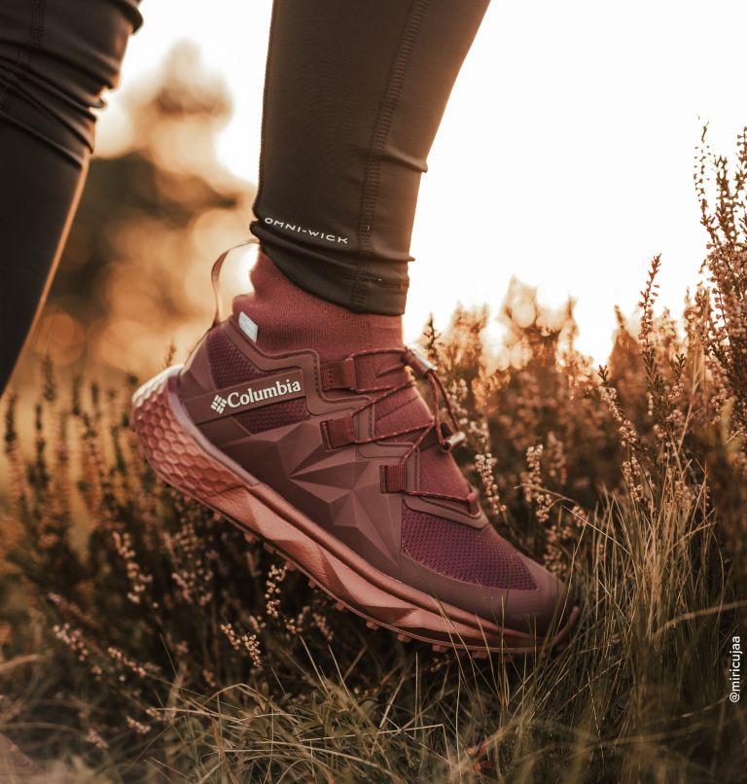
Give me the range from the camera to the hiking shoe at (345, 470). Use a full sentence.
The hiking shoe at (345, 470) is at a depth of 64.1 cm.
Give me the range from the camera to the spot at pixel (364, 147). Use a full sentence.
The spot at pixel (364, 147) is at a depth of 60.6 cm.
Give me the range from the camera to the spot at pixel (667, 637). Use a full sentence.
The spot at pixel (667, 637) is at a depth of 54.1 cm.
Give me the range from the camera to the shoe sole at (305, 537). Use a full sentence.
The shoe sole at (305, 537) is at a depth of 63.6 cm.
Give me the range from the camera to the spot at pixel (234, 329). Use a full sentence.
The spot at pixel (234, 329) is at a depth of 67.3 cm.
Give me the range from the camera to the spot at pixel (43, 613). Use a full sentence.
The spot at pixel (43, 613) is at a depth of 79.7 cm.
